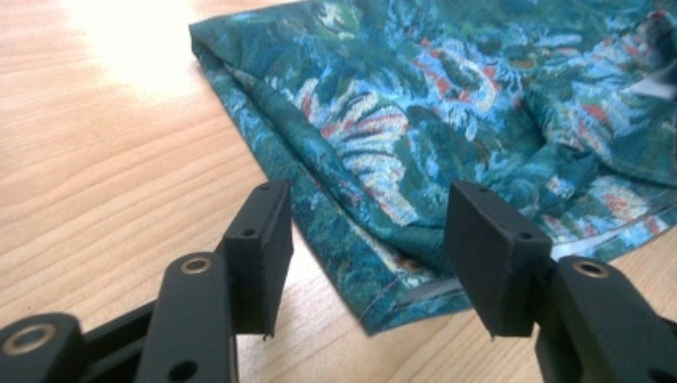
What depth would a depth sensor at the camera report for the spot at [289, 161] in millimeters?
155 mm
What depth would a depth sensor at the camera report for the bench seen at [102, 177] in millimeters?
145 mm
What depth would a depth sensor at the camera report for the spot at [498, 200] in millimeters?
89 mm
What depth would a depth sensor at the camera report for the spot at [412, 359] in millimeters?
116 mm
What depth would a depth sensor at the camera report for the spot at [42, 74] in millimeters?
180 mm
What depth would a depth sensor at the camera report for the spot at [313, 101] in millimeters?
167 mm
